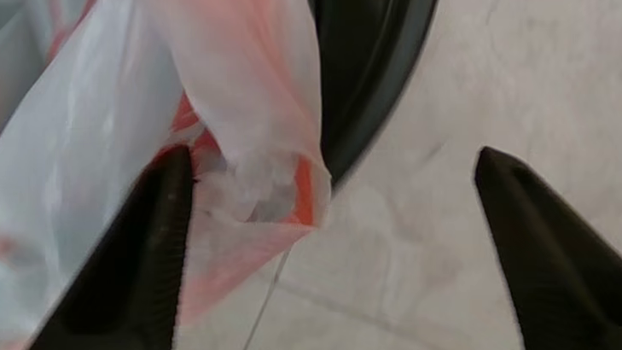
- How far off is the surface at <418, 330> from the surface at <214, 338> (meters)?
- 0.171 meters
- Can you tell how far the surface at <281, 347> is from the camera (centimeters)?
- 45.9 centimeters
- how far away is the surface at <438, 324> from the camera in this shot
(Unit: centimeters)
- 45.0 centimeters
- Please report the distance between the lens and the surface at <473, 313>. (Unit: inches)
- 17.6 inches
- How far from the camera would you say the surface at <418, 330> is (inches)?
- 17.8 inches
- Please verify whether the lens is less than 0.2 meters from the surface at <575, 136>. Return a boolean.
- false
